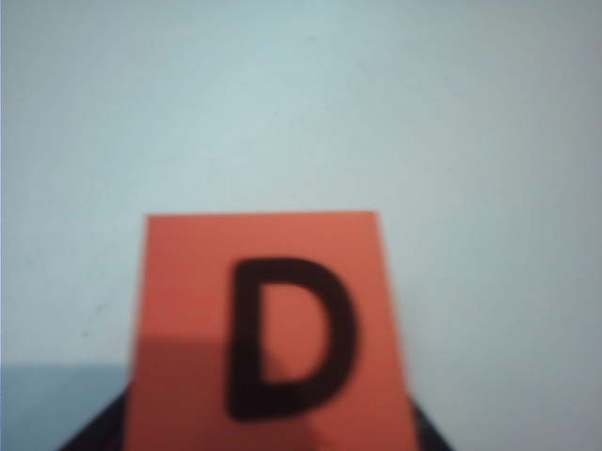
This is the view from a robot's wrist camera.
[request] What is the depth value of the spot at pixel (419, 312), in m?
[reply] Approximately 0.144 m
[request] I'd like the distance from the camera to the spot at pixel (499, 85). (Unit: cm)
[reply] Approximately 20.7 cm
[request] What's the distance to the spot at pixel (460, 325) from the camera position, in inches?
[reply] Approximately 5.7 in
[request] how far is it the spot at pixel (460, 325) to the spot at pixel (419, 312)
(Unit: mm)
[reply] Approximately 15 mm
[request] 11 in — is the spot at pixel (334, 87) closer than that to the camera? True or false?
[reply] True
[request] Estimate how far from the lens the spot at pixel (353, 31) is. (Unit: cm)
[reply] Approximately 20.3 cm
